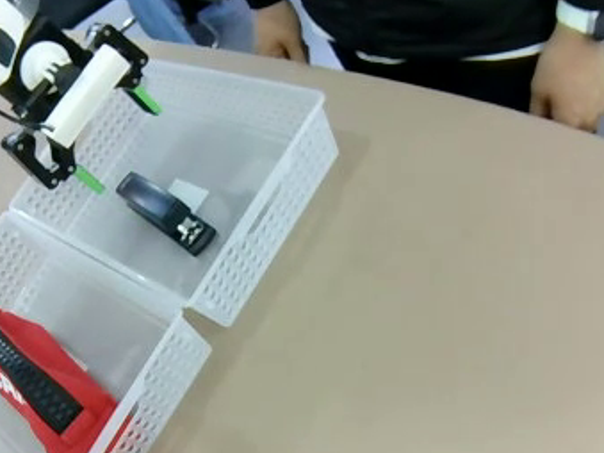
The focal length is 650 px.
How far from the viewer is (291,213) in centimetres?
56.1

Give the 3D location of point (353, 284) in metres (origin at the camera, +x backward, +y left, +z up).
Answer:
(-0.522, -0.042, -0.046)

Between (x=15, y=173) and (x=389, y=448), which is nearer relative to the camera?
(x=389, y=448)

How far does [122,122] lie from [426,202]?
14.42 inches

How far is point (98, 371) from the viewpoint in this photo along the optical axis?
0.571 metres

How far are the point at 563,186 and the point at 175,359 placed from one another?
0.341 meters

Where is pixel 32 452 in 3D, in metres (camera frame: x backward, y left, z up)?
(-0.552, 0.254, -0.213)

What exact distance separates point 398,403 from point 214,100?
357 mm

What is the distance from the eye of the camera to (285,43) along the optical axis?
2.679 feet

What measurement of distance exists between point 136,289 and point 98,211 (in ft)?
0.603

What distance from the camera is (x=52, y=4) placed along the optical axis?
2.071m

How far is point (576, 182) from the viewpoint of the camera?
19.38 inches

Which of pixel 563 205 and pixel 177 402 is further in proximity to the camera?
pixel 177 402

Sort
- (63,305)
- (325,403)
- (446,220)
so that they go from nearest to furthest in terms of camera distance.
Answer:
(325,403), (446,220), (63,305)

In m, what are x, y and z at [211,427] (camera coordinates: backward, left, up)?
(-0.502, 0.072, -0.162)

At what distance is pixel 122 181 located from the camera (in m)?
0.638

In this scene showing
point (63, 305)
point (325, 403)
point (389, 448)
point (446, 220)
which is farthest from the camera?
point (63, 305)

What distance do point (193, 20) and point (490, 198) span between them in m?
1.955

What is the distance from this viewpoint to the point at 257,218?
1.692 ft

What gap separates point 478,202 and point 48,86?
1.124ft

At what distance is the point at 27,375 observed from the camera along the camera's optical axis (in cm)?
47.2

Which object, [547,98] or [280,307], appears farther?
[547,98]

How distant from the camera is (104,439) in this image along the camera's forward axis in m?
0.446
